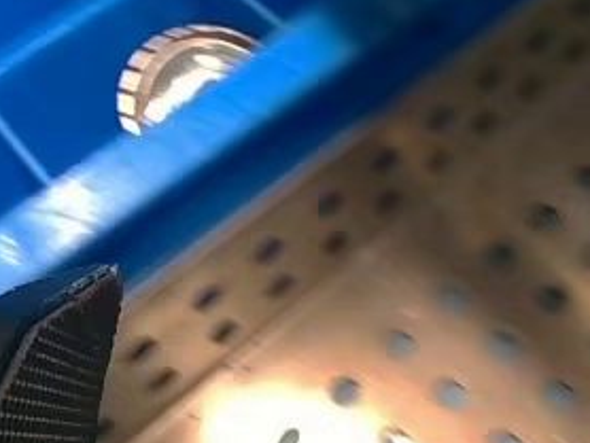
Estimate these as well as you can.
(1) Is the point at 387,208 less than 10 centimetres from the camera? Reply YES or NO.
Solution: NO
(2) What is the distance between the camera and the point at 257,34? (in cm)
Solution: 18.8
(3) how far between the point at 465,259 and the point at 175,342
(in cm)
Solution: 6.7
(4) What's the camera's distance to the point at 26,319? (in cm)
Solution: 7.9
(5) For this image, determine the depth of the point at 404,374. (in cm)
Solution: 17.7
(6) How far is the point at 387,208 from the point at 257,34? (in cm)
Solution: 4.8
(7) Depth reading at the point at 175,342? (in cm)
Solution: 16.5
